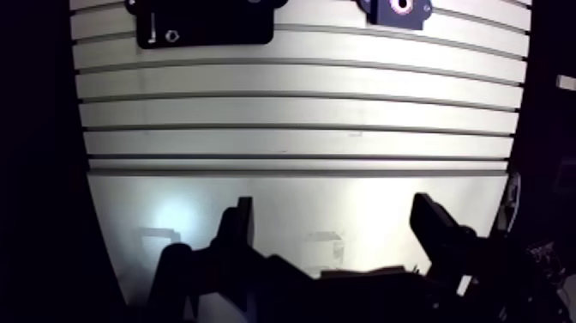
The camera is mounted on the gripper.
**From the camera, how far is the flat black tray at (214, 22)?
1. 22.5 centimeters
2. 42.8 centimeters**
2.

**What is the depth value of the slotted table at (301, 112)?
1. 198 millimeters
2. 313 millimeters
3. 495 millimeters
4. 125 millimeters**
3.

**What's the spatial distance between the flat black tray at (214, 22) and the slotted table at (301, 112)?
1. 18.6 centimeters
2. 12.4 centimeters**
1.

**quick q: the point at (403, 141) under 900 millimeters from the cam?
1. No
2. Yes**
2.

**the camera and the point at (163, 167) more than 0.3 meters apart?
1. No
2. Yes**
2.

